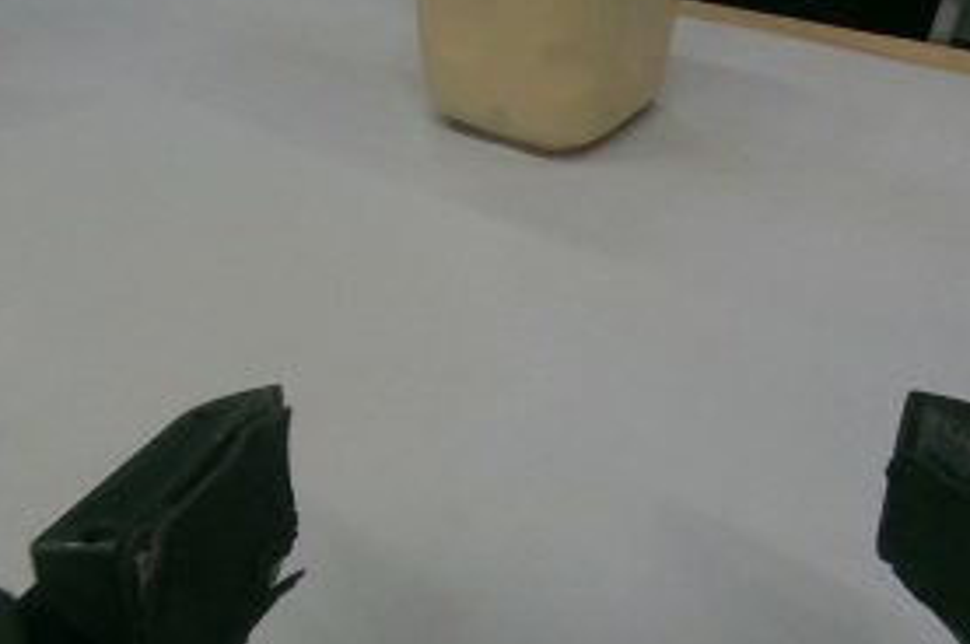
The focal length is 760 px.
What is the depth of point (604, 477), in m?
0.178
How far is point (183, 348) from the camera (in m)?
0.215
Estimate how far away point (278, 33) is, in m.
0.407
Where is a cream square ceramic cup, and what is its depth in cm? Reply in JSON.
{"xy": [544, 40], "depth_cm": 26.1}
